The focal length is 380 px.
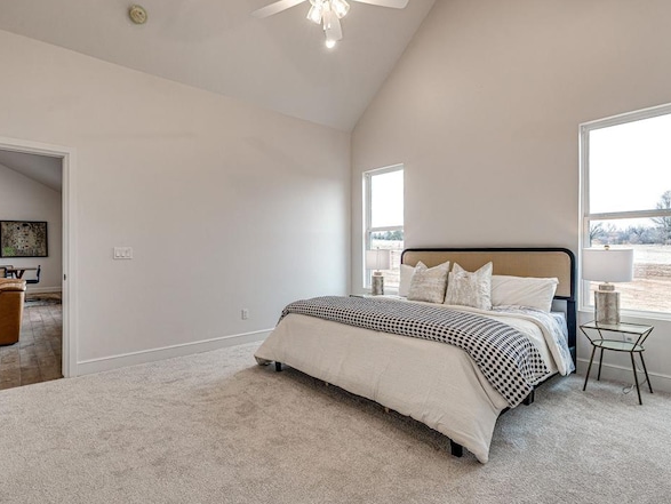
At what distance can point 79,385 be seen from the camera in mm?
3148

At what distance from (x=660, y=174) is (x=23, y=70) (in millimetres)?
5426

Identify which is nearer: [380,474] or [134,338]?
[380,474]

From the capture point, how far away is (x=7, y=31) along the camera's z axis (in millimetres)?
3066

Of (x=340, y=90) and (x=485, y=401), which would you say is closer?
(x=485, y=401)

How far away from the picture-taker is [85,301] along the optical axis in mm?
3453

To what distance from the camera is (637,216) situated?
130 inches

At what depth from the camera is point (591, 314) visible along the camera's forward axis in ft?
11.6

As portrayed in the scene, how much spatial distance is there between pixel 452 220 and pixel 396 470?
3130 millimetres

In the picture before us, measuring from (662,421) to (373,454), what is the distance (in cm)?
200

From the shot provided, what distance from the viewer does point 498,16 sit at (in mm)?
4052

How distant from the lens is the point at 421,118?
477 cm

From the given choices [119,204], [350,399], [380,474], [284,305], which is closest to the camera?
[380,474]

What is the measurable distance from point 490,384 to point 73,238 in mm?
3601

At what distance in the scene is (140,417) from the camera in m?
2.55

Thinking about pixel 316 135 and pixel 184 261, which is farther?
pixel 316 135

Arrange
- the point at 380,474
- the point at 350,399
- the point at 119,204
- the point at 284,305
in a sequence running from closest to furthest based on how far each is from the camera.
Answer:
the point at 380,474, the point at 350,399, the point at 119,204, the point at 284,305

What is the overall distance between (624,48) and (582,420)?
9.98 ft

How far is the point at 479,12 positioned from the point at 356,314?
3.67 m

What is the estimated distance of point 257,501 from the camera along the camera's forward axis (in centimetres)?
172

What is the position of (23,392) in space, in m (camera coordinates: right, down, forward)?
(-2.54, 1.15, 3.00)

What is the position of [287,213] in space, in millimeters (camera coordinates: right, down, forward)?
(-640, -514, 4970)

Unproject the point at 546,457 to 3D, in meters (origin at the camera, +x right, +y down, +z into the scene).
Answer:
(1.16, 1.13, 2.08)
